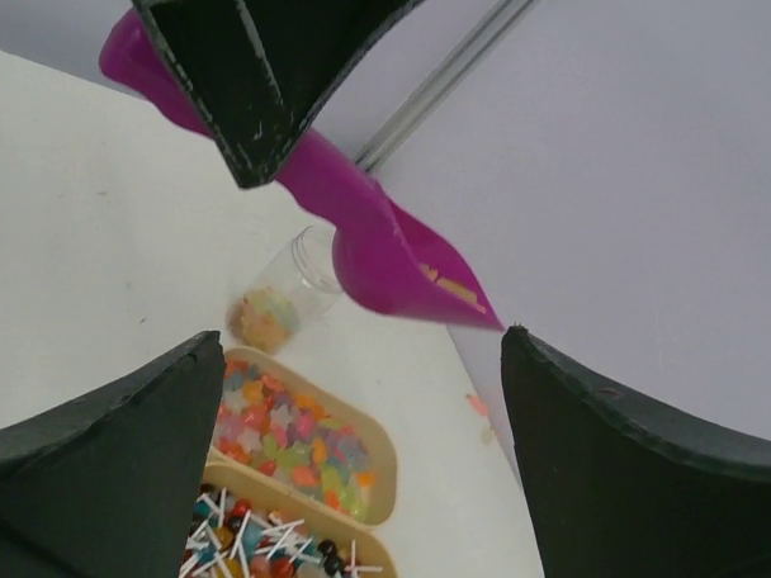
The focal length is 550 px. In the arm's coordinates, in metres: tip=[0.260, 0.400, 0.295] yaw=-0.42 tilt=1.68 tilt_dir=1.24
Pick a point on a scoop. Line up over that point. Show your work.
Scoop: pixel (403, 274)
Spot straight below the gripper: below the image
Gap right in the image: about 0.040 m
Gap up in the image: about 0.076 m
Image right, in the arm's axes = (cos(yaw), sin(yaw)) = (cos(-0.42), sin(-0.42)) = (0.913, -0.408)
Image up, in the arm's axes = (-sin(yaw), cos(yaw)) = (0.408, 0.913)
Move = gap right * image right + gap up * image up = 0.040 * (0.913, -0.408) + 0.076 * (0.408, 0.913) = (0.068, 0.053) m
New position = tip + move = (0.260, 0.400) + (0.068, 0.053) = (0.328, 0.453) m
Distance to move = sqrt(0.068^2 + 0.053^2) = 0.086 m
Lined up before the move (within 0.02 m)? 0.086 >= 0.02, so no
